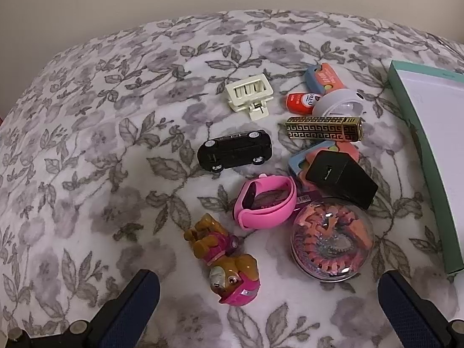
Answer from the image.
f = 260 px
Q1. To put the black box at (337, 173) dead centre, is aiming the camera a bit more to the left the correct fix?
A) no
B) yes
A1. A

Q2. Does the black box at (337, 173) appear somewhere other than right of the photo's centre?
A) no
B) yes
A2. A

